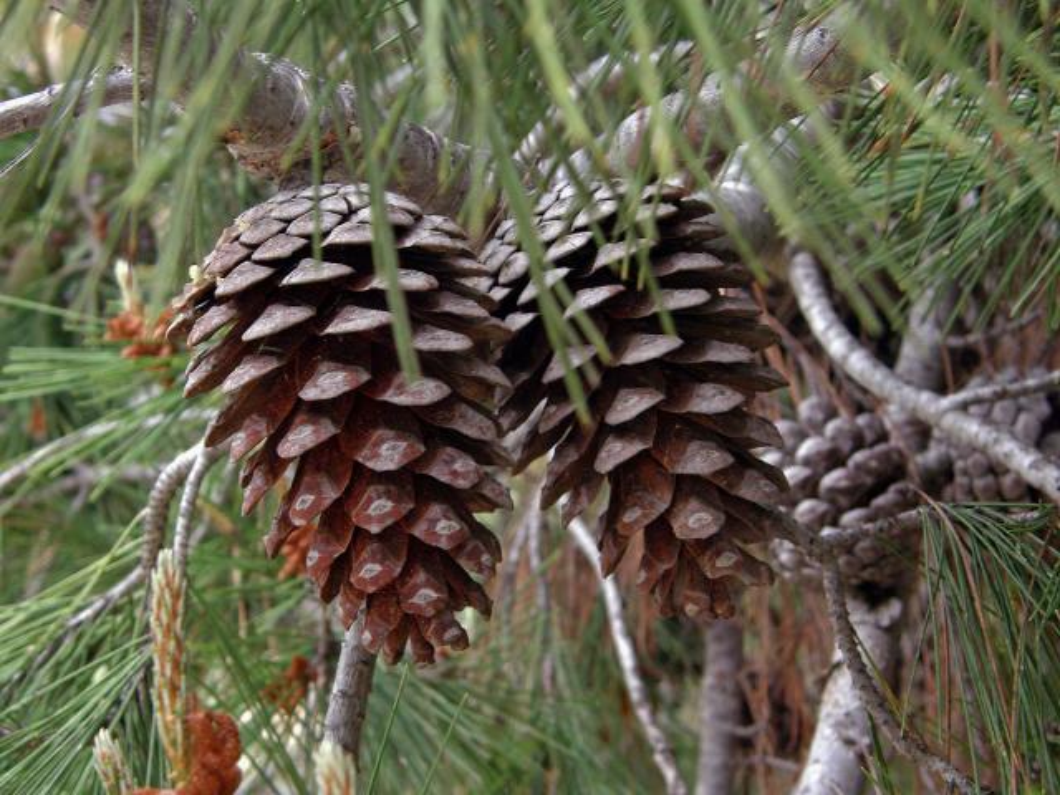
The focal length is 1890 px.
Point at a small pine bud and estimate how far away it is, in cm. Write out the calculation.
Location: (169, 661)
Opposite edges: (164, 550), (176, 784)
Span in pixels = √((176 − 164)² + (784 − 550)²) = 234 px
True span ≈ 4.7 cm
Distance = focal length × true span ÷ span in pixels = 1890 × 4.7 ÷ 234 = 38.0 cm
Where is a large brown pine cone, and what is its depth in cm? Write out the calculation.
Location: (360, 403)
Opposite edges: (287, 194), (433, 658)
Span in pixels = √((433 − 287)² + (658 − 194)²) = 486 px
True span ≈ 9.6 cm
Distance = focal length × true span ÷ span in pixels = 1890 × 9.6 ÷ 486 = 37.3 cm
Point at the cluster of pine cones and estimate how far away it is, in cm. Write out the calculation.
Location: (489, 386)
Opposite edges: (191, 366), (772, 426)
Span in pixels = √((772 − 191)² + (426 − 366)²) = 584 px
True span ≈ 11.6 cm
Distance = focal length × true span ÷ span in pixels = 1890 × 11.6 ÷ 584 = 37.5 cm
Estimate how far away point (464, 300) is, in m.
0.37
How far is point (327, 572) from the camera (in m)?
0.38
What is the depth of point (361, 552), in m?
0.37
